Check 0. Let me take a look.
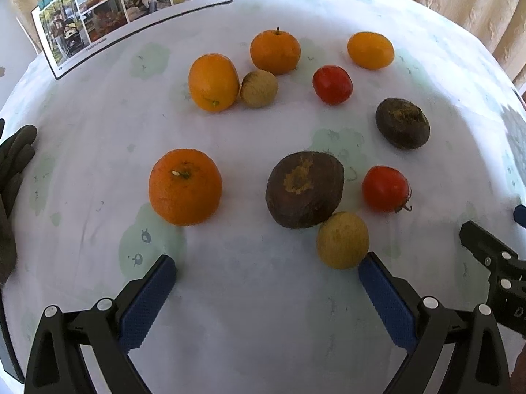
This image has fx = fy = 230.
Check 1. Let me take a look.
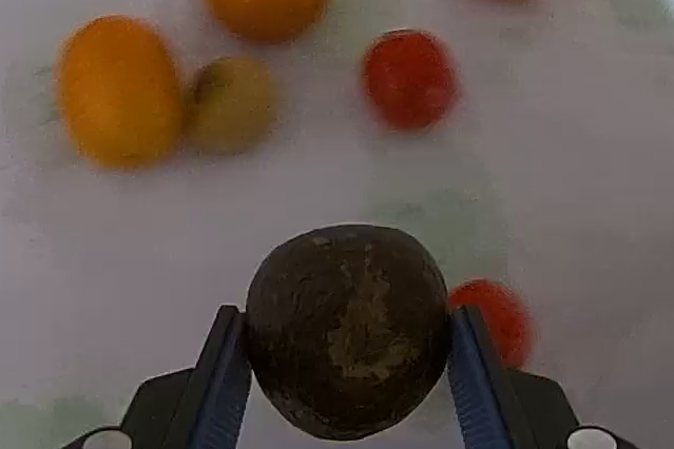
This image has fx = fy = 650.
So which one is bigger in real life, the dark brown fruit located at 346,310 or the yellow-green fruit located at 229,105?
the dark brown fruit
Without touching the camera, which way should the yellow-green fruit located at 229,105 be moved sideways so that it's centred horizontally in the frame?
right
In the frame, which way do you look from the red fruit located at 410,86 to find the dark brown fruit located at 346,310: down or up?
down
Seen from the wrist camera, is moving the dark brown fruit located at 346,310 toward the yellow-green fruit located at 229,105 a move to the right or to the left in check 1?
left
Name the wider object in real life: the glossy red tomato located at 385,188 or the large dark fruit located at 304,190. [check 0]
the large dark fruit
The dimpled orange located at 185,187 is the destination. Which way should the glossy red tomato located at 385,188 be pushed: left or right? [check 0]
left
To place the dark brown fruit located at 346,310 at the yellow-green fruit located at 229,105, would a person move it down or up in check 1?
up
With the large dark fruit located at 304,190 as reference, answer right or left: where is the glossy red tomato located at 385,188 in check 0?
right
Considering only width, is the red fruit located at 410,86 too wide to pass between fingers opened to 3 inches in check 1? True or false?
false
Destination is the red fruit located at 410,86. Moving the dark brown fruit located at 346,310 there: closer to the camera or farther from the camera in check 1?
farther
